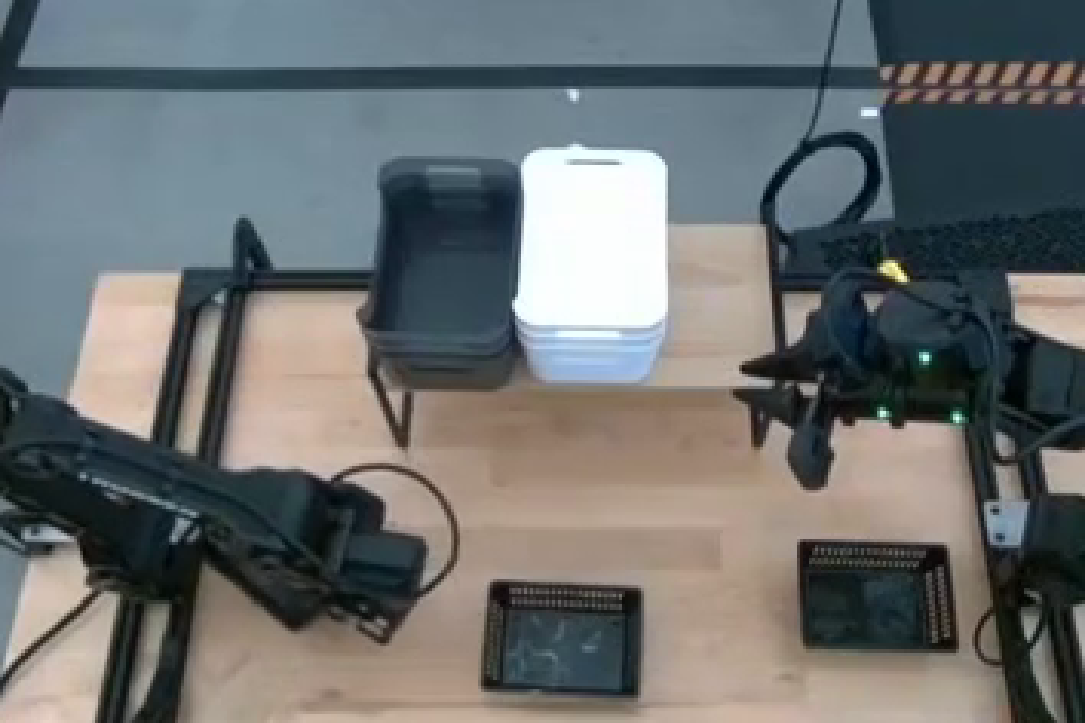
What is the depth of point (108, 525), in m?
0.870
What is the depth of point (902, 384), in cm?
76.3
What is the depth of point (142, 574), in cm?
90.3
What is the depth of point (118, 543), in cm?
88.2
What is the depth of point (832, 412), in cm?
80.5
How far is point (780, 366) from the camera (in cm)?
85.1
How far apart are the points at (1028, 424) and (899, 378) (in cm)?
10.1
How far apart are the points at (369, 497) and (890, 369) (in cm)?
48.5
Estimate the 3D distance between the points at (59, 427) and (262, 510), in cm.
15.0
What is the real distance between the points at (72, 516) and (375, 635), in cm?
27.8
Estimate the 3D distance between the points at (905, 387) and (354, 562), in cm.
46.6
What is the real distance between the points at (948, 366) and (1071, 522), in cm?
29.2
